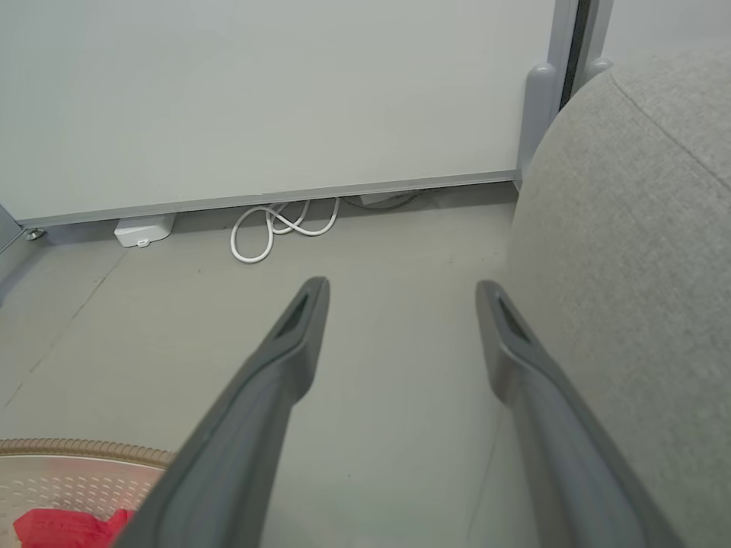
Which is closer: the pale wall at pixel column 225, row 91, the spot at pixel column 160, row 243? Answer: the pale wall at pixel column 225, row 91
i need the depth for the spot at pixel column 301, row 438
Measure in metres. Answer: 0.437 m
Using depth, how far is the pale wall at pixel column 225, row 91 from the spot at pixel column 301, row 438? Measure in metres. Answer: 0.480 m
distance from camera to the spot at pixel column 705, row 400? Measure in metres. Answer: 0.104 m
